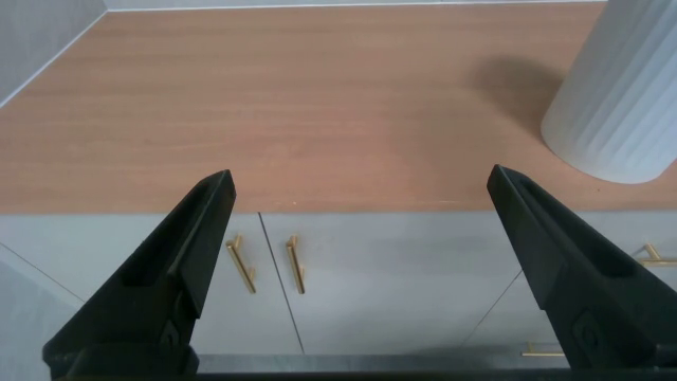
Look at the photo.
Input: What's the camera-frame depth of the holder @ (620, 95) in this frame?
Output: 37.0cm from the camera.
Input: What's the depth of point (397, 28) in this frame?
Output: 70.7cm from the camera.
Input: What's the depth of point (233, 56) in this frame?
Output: 65.1cm from the camera.
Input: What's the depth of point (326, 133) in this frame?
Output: 49.7cm from the camera.
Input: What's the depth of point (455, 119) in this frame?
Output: 51.6cm from the camera.
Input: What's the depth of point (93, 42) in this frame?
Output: 70.4cm from the camera.
